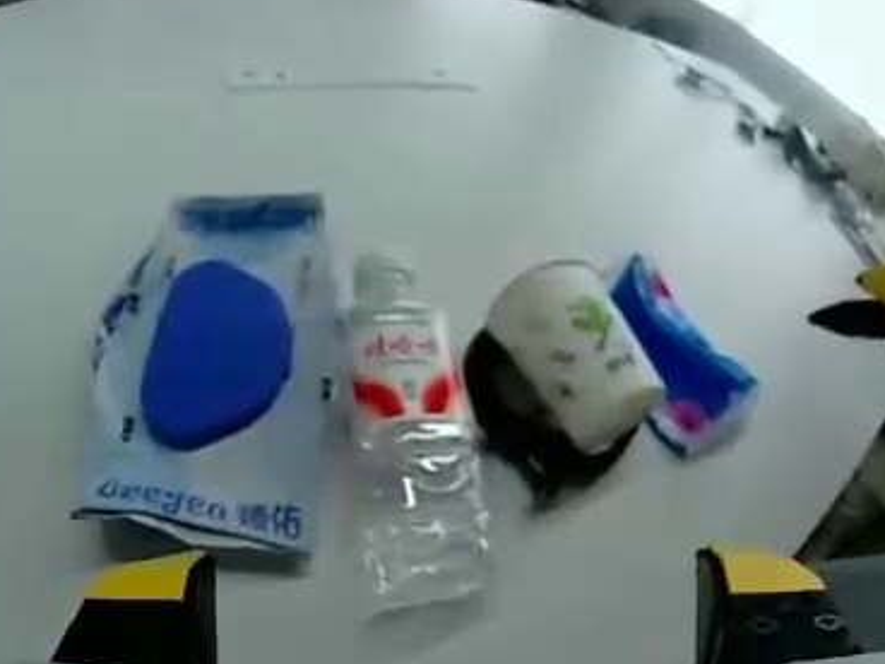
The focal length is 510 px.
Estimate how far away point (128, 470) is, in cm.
18.8
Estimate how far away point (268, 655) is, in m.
0.17
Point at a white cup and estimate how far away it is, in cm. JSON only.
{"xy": [561, 325], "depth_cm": 23.6}
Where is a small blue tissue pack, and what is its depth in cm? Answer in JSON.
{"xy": [217, 338], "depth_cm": 24.2}
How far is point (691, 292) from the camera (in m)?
0.41
